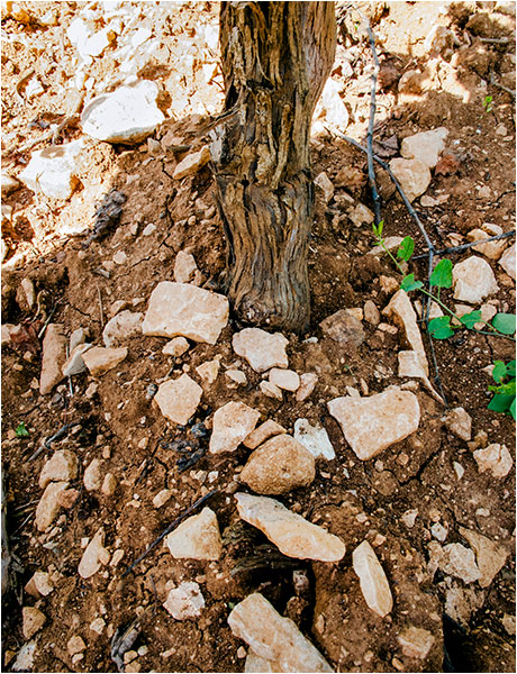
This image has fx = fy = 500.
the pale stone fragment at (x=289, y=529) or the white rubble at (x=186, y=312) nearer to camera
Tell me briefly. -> The pale stone fragment, I think.
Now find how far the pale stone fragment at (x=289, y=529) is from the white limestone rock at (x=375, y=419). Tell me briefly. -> It comes to 15 centimeters.
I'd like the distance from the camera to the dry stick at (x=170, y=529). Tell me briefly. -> The camera is 48 centimeters from the dry stick at (x=170, y=529).
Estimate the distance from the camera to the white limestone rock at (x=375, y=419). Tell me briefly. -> About 52 centimeters from the camera.
